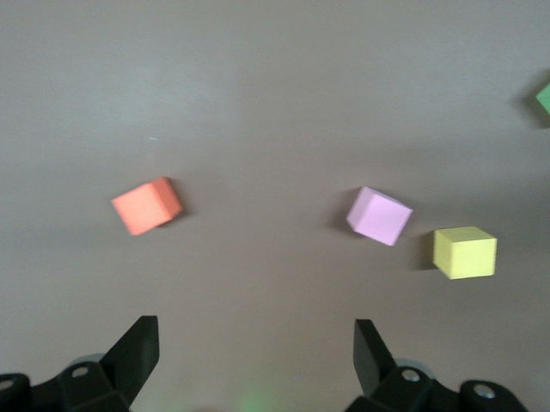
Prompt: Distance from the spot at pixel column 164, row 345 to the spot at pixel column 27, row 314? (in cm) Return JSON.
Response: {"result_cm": 25.3}

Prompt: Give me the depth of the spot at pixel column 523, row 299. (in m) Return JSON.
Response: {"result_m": 0.576}

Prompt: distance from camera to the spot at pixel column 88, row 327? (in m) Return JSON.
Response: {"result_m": 0.602}

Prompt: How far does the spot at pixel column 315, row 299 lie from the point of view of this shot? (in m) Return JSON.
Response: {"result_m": 0.580}

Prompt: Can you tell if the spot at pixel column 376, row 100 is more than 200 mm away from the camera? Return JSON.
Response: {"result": true}

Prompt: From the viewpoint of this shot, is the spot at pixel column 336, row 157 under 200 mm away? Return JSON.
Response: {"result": false}

